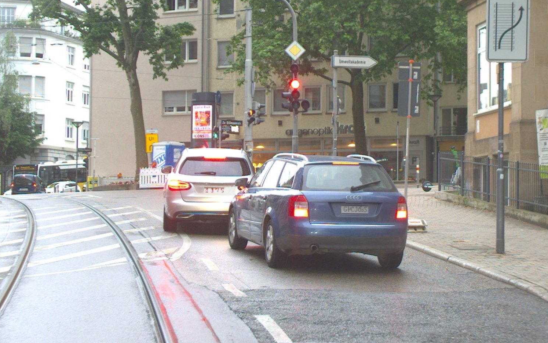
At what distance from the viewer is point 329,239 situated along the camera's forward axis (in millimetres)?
15221

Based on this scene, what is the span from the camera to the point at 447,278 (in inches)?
607

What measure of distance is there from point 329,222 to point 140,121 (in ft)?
200

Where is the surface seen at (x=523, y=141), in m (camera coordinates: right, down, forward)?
(5.53, -0.65, 27.91)

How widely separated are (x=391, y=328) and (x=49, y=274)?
5.07m

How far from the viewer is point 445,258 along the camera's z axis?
1803 centimetres

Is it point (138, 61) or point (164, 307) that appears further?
point (138, 61)

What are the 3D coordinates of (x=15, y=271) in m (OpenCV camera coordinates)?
(-3.07, 1.18, 14.88)

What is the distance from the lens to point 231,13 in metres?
73.3

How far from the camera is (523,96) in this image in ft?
91.9

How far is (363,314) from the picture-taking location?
11602 millimetres

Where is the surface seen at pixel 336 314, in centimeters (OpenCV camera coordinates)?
(57, 129, 1142)

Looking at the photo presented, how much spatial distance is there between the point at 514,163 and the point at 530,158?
70.4 inches

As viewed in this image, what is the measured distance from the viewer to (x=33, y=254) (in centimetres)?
1693

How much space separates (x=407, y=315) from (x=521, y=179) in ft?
53.1

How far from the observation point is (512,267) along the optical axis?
53.7 ft

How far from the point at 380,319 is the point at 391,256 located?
4841 mm

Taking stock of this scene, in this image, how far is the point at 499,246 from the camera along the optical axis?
19189 millimetres

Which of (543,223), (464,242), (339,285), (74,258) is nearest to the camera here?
(339,285)

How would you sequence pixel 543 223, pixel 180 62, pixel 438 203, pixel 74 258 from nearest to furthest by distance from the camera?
pixel 74 258 → pixel 543 223 → pixel 438 203 → pixel 180 62

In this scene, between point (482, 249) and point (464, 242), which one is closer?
point (482, 249)

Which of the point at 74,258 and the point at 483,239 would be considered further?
the point at 483,239

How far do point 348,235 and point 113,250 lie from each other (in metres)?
4.20
